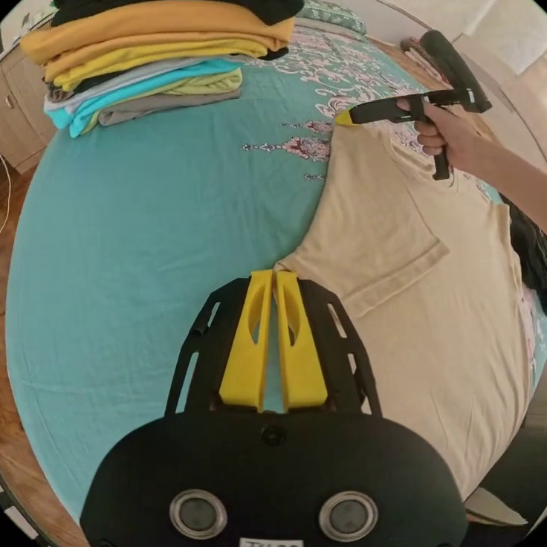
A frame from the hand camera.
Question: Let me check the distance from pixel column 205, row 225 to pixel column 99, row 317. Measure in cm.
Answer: 15.1

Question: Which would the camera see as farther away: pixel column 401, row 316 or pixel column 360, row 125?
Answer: pixel column 360, row 125

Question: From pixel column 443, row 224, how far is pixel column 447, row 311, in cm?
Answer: 15.3

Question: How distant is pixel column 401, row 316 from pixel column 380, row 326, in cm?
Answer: 3.5

